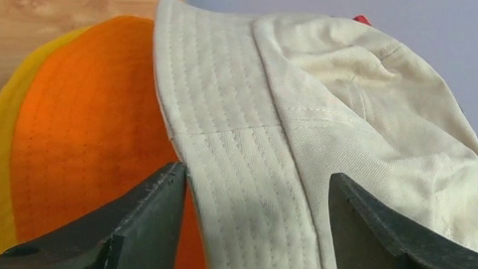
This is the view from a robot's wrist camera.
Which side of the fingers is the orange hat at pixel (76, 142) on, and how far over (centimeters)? Left 8.0 cm.
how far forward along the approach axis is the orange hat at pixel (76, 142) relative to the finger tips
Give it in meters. 0.032 m.
